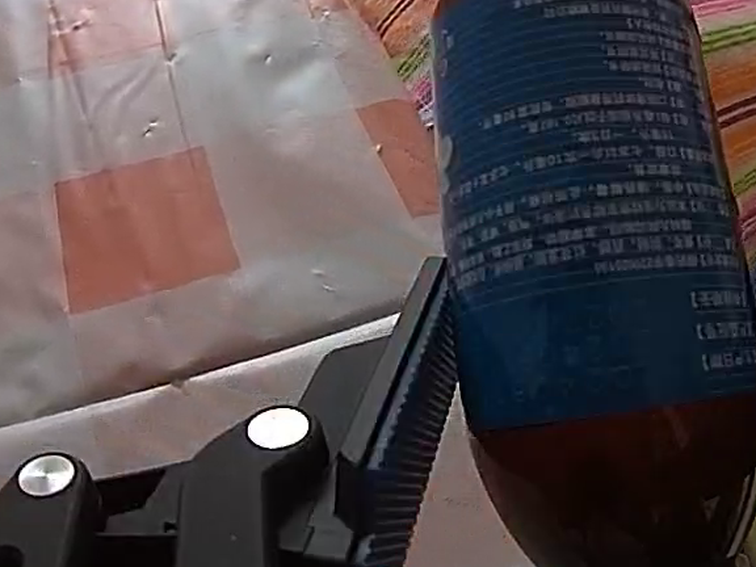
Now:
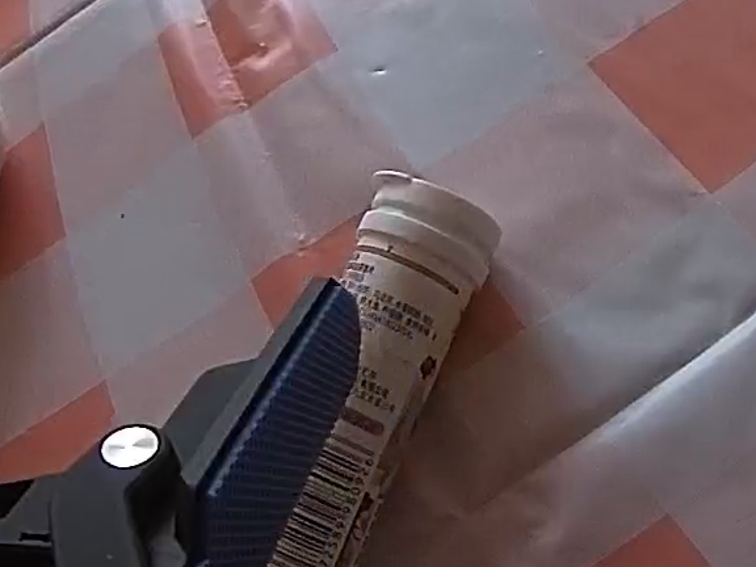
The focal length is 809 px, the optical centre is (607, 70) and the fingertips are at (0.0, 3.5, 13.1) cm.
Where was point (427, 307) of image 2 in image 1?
out of view
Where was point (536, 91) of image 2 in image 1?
[15, 191]
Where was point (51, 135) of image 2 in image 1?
out of view
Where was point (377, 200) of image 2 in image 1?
out of view
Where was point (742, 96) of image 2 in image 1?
[138, 250]
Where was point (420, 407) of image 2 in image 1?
out of view
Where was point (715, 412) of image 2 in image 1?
out of view
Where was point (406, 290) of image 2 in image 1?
out of view
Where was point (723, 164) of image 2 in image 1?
[91, 297]
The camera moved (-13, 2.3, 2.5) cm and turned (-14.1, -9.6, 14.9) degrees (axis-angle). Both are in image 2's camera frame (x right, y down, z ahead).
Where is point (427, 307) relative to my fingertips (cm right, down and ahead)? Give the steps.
Same point in image 1: out of view, so can't triangulate
Depth: about 16.5 cm
Right of the camera: about -3.9 cm
Down from the camera: about 5.1 cm
Offset = (right, down, depth) - fingertips = (-3.9, 5.1, 16.5) - (0.0, 3.5, 13.1) = (-3.9, 1.6, 3.4) cm
Between the fingers? no
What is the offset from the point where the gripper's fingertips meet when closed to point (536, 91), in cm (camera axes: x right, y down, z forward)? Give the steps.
Same point in image 1: (15, 191)
Lens distortion: too large to triangulate
Depth: about 22.6 cm
Right of the camera = (x - centre x) * depth / focal length = (536 - 607) * 22.6 / 809 = -2.0 cm
Down from the camera = (y - centre y) * depth / focal length = (91 - 70) * 22.6 / 809 = 0.6 cm
Offset = (right, down, depth) - fingertips = (-2.0, 0.6, 22.6) - (0.0, 3.5, 13.1) = (-2.0, -2.9, 9.5) cm
Between the fingers? no
